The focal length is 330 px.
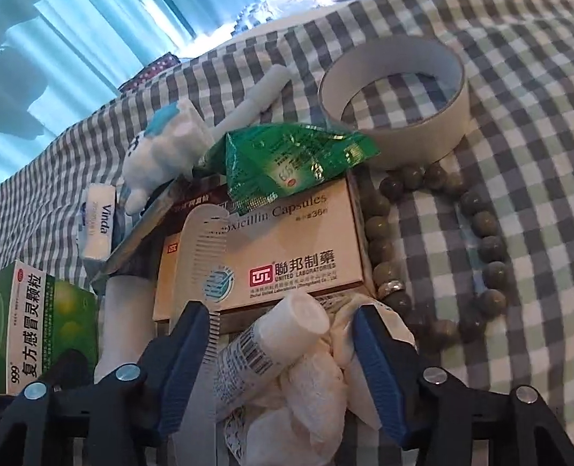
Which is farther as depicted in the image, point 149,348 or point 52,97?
point 52,97

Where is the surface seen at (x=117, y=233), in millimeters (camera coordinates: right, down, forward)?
(-98, 1, 174)

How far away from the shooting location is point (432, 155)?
0.148 meters

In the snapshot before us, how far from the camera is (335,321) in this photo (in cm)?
11.4

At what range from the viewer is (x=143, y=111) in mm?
267

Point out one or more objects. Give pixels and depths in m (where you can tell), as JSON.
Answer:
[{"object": "bead bracelet", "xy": [437, 250]}, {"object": "small white tube", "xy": [271, 352], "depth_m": 0.113}, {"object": "clear comb", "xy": [198, 436]}, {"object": "capsule box", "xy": [276, 250], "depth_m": 0.138}, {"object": "green sachet", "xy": [282, 164], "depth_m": 0.132}, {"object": "tape roll", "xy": [395, 101], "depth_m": 0.180}]

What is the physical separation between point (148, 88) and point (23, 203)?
27.5 cm

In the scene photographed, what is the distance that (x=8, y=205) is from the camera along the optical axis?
37.5 centimetres

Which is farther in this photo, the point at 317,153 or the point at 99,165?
the point at 99,165

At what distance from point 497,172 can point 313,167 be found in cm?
8.9

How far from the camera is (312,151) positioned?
0.446 ft

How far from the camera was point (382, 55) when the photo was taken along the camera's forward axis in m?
0.179

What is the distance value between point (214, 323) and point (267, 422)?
1.87 inches

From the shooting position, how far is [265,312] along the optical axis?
0.132 m

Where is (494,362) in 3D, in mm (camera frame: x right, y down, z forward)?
(84, 53, 108)

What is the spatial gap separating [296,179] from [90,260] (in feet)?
0.403

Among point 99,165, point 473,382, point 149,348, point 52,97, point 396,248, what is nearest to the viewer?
point 149,348

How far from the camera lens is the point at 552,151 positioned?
0.389ft
